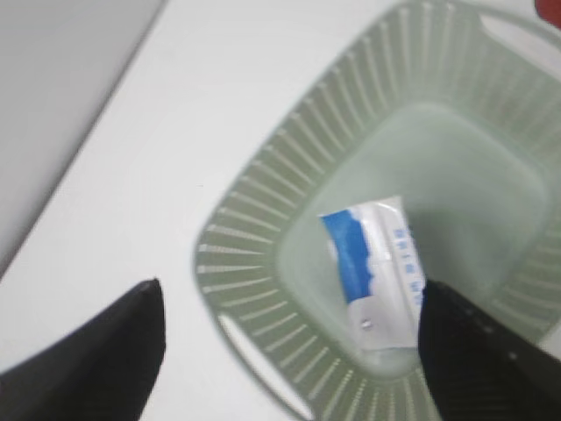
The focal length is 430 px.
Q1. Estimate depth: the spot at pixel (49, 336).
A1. It's about 33.9 cm away.

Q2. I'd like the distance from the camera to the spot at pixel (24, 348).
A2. It's about 34.4 cm away.

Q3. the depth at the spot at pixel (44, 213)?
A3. 35.8 cm or so.

